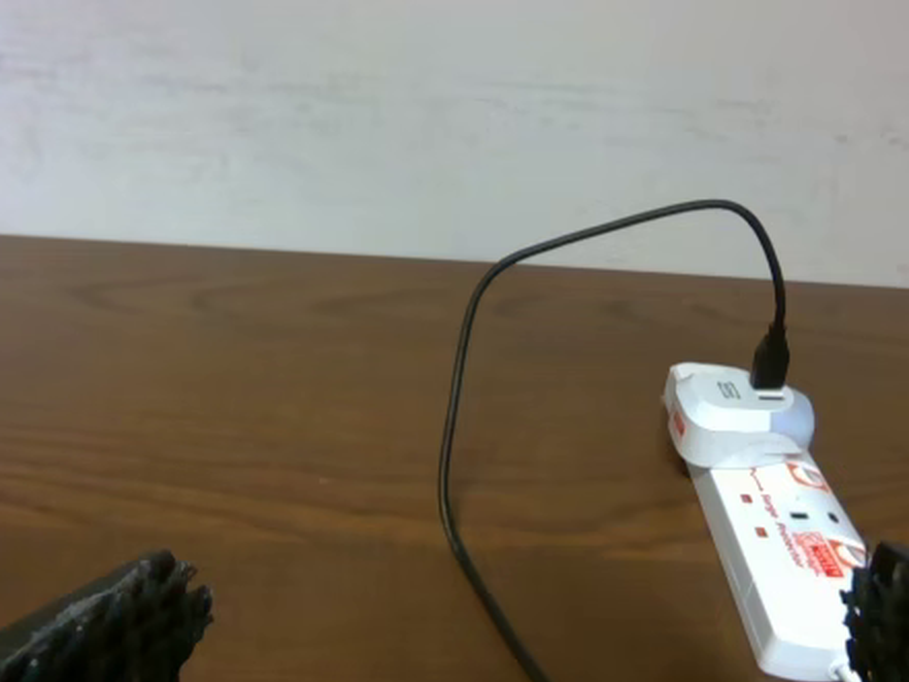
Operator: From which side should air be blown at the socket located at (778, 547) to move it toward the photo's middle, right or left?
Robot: right
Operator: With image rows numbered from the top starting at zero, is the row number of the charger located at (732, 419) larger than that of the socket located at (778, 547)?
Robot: no
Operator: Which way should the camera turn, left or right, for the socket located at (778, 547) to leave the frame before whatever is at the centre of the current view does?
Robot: left
